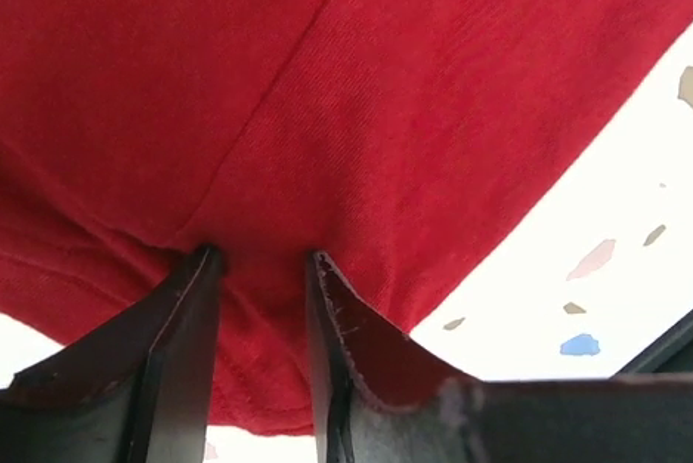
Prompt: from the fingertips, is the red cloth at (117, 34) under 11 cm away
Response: Yep

